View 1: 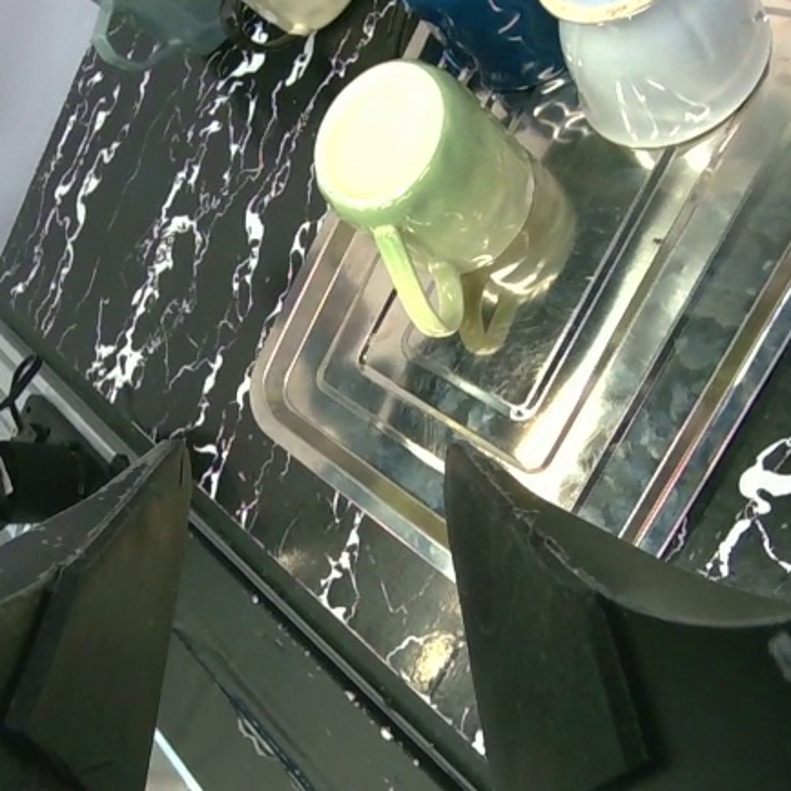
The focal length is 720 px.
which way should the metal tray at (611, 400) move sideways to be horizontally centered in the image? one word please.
left

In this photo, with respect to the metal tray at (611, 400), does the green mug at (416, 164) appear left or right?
left

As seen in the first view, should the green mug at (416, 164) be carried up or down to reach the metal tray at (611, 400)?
down

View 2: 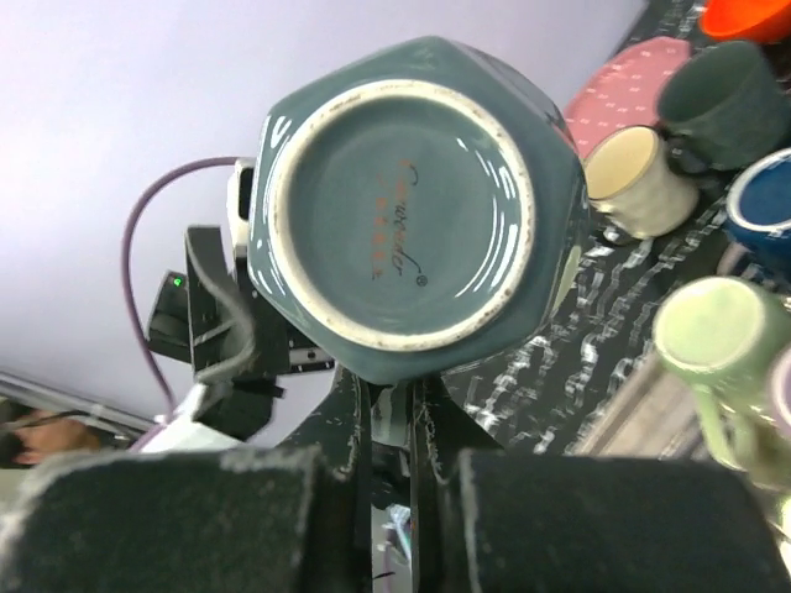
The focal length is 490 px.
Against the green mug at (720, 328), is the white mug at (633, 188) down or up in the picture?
up

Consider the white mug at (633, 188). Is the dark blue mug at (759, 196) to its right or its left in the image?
right

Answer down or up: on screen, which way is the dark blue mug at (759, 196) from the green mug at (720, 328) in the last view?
up

